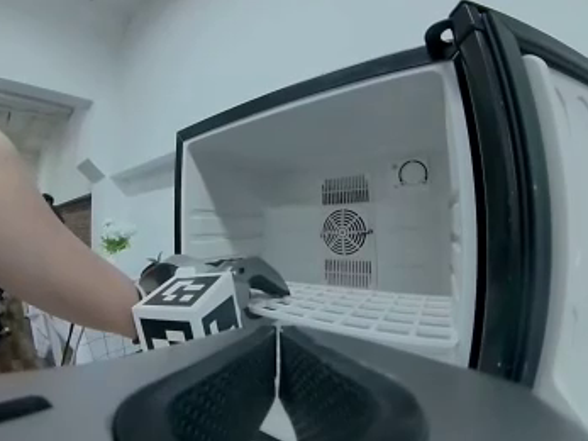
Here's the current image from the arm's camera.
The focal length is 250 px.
breadth of the round fan grille at pixel (x=346, y=229) ... 8.4 cm
the round fan grille at pixel (x=346, y=229) depth estimate ... 45.4 cm
